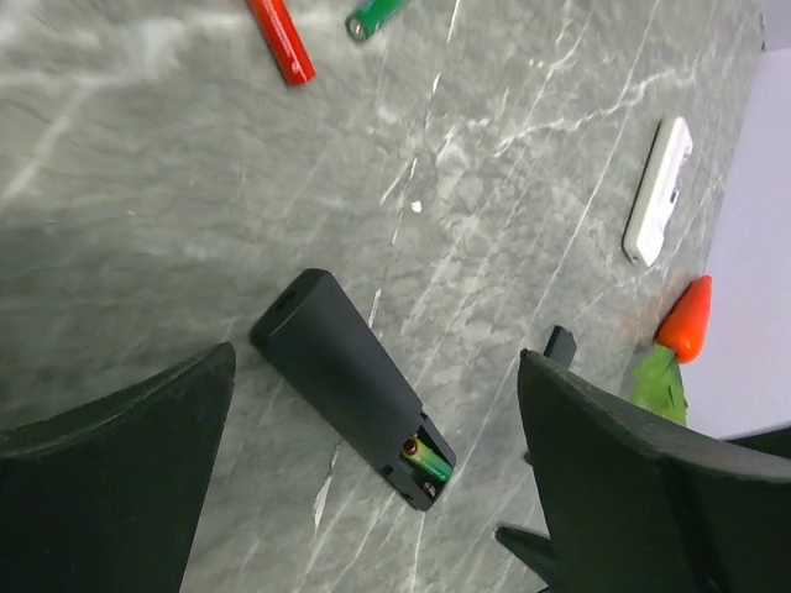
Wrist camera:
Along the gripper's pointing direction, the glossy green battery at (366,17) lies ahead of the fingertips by 10.9 cm.
